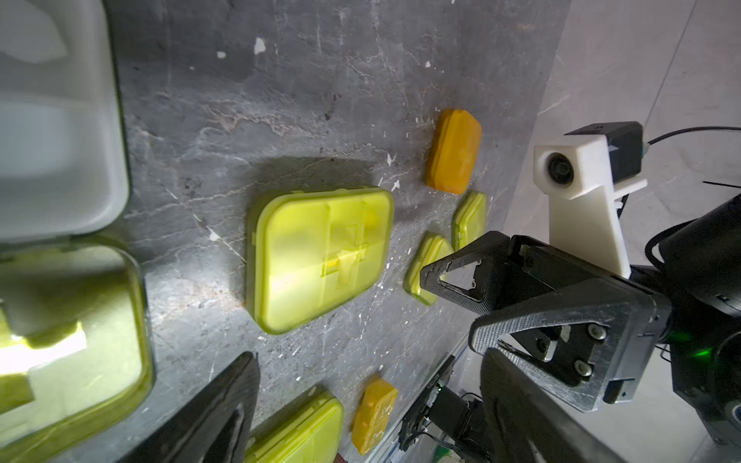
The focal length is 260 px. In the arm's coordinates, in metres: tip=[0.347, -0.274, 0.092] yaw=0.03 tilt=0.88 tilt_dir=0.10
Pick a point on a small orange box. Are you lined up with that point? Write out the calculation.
Small orange box: at (456, 142)
Spot straight below the gripper: (282, 300)
Offset right in the picture ≈ 0.185 m
Offset up in the picture ≈ 0.051 m
Picture right, in the arm's axes = (cos(yaw), sin(yaw)) = (cos(0.03), sin(0.03)) = (1.000, 0.030)
Picture up, in the arm's axes = (-sin(yaw), cos(yaw)) = (-0.030, 1.000)
Move = offset right × picture right + offset up × picture up = 0.185 × (1.000, 0.030) + 0.051 × (-0.030, 1.000) = (0.183, 0.057) m
Goal = tip + move = (0.347, -0.274) + (0.183, 0.057) = (0.530, -0.217) m
Distance to move = √(0.183² + 0.057²) = 0.192 m
Lined up (within 0.02 m)? 0.192 ≥ 0.02, so no
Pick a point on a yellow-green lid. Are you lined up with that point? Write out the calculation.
Yellow-green lid: at (436, 248)
Spot straight below the gripper: (282, 300)
Offset right in the picture ≈ 0.182 m
Offset up in the picture ≈ -0.051 m (measured parallel to the ground, though from here the point appears above the landing spot)
Picture right, in the arm's axes = (cos(yaw), sin(yaw)) = (cos(0.03), sin(0.03)) = (1.000, 0.030)
Picture up, in the arm's axes = (-sin(yaw), cos(yaw)) = (-0.030, 1.000)
Move = offset right × picture right + offset up × picture up = 0.182 × (1.000, 0.030) + (-0.051) × (-0.030, 1.000) = (0.184, -0.046) m
Goal = tip + move = (0.347, -0.274) + (0.184, -0.046) = (0.531, -0.320) m
Distance to move = √(0.184² + (-0.046)²) = 0.190 m
Lined up (within 0.02 m)? 0.190 ≥ 0.02, so no
